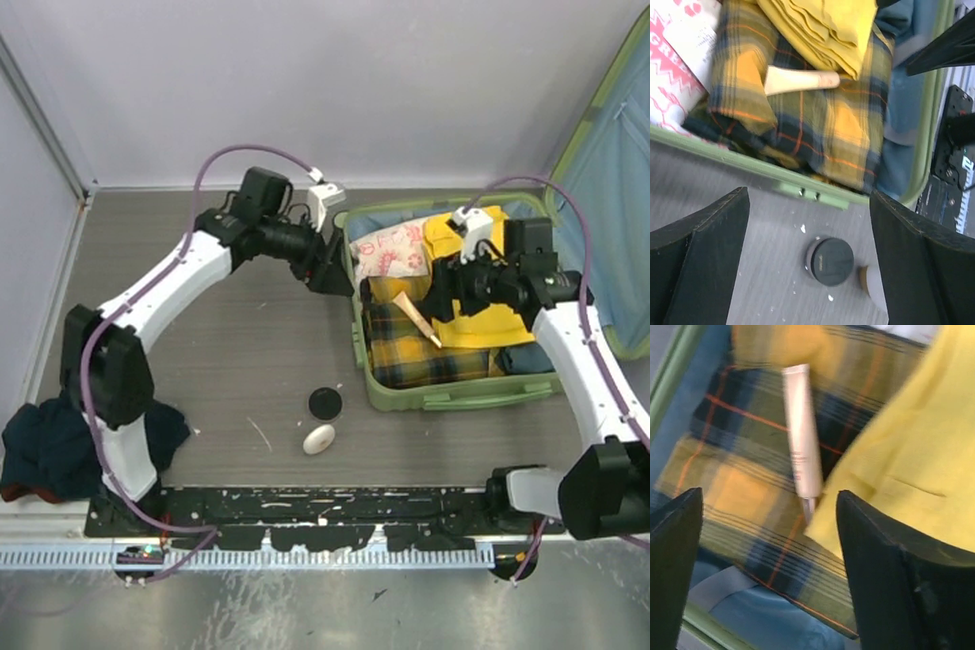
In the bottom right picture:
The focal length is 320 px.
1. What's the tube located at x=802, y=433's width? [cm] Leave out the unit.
2.3
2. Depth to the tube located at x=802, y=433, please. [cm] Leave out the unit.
23.9
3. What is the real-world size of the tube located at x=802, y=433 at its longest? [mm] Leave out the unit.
111
